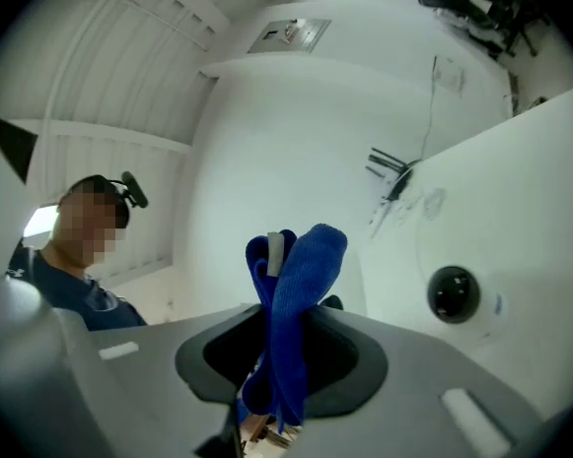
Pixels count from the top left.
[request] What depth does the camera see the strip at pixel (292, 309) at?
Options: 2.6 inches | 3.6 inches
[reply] 3.6 inches
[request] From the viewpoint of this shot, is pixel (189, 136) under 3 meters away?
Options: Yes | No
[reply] Yes
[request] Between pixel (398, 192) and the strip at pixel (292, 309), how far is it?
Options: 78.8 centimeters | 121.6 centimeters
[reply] 78.8 centimeters
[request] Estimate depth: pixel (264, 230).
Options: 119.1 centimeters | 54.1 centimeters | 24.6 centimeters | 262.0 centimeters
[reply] 119.1 centimeters
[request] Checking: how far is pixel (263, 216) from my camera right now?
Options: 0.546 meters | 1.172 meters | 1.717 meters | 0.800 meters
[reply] 1.172 meters
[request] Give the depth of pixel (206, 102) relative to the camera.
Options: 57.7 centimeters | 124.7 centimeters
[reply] 124.7 centimeters
